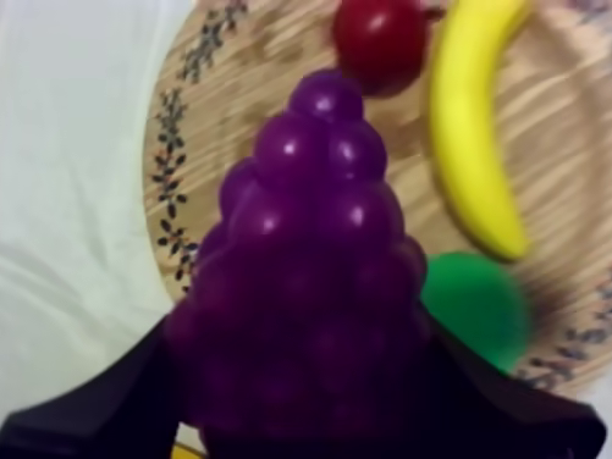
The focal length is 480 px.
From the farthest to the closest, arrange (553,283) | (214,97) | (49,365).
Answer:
(49,365) > (214,97) > (553,283)

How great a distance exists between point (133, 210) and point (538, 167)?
26.0cm

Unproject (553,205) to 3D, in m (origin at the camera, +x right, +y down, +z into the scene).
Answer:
(0.134, -0.013, 0.230)

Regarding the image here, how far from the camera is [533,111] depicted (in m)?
0.230

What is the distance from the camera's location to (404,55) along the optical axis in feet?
0.719

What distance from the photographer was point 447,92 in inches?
8.21

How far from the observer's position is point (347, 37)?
0.217 metres

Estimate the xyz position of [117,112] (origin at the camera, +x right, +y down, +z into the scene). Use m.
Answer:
(-0.136, -0.085, 0.316)

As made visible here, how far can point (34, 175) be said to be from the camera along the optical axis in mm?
347

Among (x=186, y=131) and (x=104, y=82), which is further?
(x=104, y=82)

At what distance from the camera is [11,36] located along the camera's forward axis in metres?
0.355

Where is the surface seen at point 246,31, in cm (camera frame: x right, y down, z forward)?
(-3.6, -12.3, 27.2)

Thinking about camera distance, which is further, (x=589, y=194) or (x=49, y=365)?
(x=49, y=365)

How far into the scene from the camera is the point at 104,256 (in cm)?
32.6

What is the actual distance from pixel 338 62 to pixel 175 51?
10.8cm

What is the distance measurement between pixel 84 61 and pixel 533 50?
316mm

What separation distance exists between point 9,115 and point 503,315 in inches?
16.32

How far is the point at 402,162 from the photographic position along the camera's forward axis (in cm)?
25.5

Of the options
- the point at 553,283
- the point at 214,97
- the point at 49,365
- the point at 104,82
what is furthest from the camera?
the point at 49,365

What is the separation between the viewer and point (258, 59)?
27.4cm

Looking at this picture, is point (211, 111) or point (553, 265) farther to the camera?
point (211, 111)

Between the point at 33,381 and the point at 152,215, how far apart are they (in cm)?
21.8

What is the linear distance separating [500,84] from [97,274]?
30.1 cm
